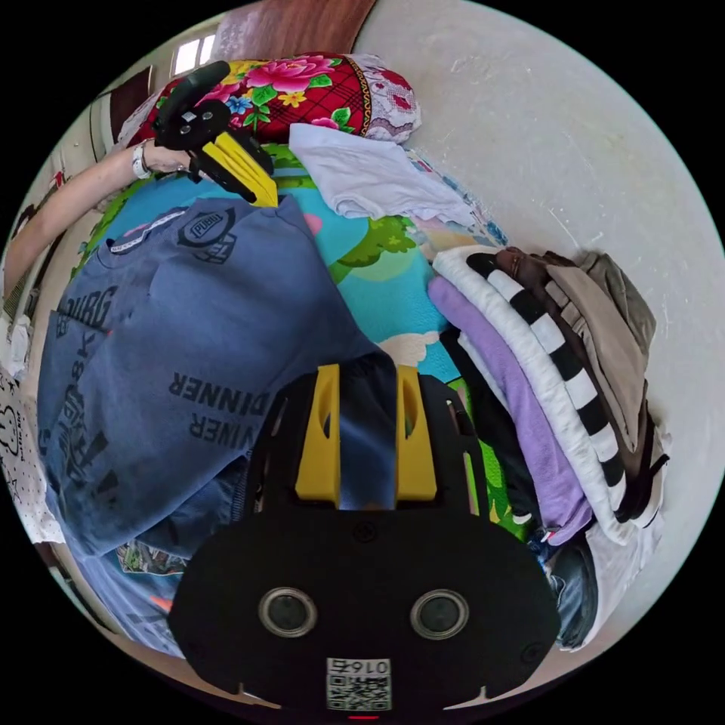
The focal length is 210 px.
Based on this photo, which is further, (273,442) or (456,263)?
(456,263)

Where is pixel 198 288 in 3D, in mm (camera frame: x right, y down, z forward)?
(-149, -71, 147)

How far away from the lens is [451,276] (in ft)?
0.657

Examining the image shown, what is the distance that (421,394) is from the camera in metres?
0.095

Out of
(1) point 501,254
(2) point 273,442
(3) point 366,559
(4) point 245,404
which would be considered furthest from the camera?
(1) point 501,254

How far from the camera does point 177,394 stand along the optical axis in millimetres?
124

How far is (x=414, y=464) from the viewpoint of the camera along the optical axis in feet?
0.222

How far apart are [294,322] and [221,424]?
0.098 metres

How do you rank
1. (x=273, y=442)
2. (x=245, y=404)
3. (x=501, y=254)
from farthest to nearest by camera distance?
(x=501, y=254), (x=245, y=404), (x=273, y=442)

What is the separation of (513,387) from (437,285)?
133mm

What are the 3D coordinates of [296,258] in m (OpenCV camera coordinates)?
(-0.067, -0.106, 0.185)

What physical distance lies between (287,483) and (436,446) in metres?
0.054

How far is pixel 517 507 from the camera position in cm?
17.4

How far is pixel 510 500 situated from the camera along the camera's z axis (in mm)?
182

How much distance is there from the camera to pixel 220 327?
0.484ft

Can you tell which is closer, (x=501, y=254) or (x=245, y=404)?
(x=245, y=404)

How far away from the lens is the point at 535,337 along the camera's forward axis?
0.501 feet

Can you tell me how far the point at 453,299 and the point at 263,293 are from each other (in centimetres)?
18.6

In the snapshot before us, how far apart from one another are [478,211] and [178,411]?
0.610 meters

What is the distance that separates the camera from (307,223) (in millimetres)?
230

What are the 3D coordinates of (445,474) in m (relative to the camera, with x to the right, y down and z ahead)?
(0.027, 0.036, 0.064)

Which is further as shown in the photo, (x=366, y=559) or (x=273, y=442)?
(x=273, y=442)

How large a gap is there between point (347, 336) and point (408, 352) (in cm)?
6.8
